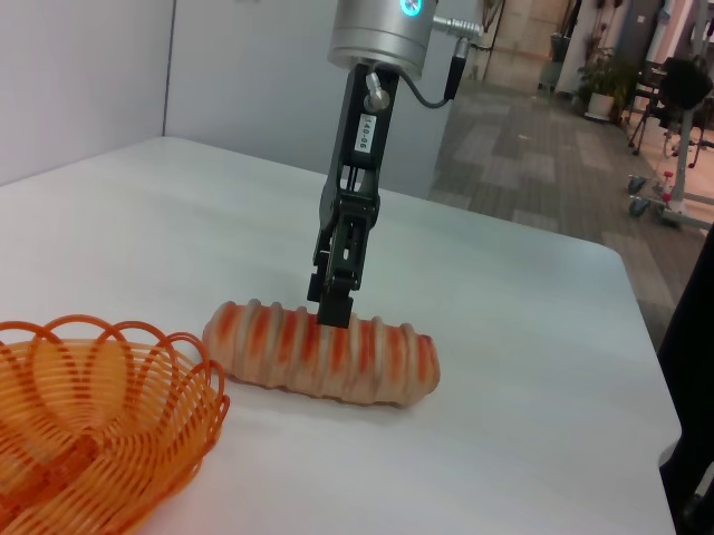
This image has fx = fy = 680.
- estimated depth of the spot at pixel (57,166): 69 centimetres.
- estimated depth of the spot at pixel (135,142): 84 centimetres.
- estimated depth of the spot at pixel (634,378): 54 centimetres.
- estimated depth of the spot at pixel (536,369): 53 centimetres.
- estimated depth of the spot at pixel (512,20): 531 centimetres.
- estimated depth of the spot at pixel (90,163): 74 centimetres.
